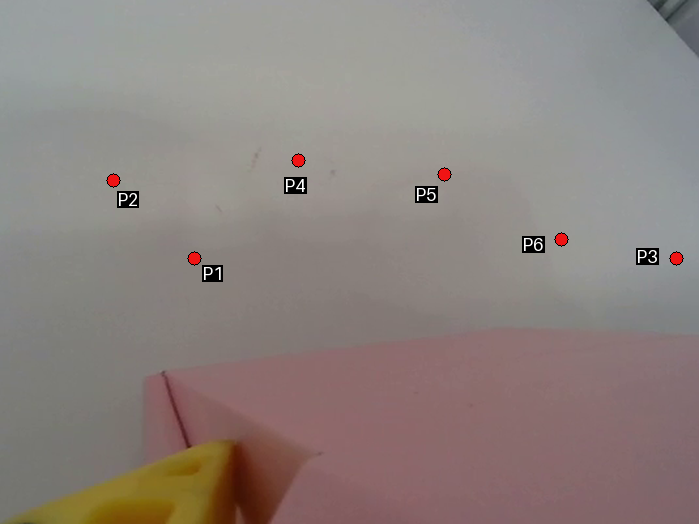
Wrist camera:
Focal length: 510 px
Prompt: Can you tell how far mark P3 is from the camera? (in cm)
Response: Roughly 35.0 cm.

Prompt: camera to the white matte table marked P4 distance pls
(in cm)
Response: About 25.6 cm from the camera.

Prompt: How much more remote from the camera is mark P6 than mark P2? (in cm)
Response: 10.3 cm behind.

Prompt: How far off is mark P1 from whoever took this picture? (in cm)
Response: It's roughly 20.3 cm from the lens.

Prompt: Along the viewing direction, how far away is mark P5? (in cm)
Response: 29.7 cm from the camera.

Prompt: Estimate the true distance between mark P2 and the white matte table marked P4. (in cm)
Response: Close to 8.9 cm.

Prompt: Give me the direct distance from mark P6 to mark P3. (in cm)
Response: About 10.1 cm, straight-line.

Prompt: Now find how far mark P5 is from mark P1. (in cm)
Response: Roughly 15.7 cm.

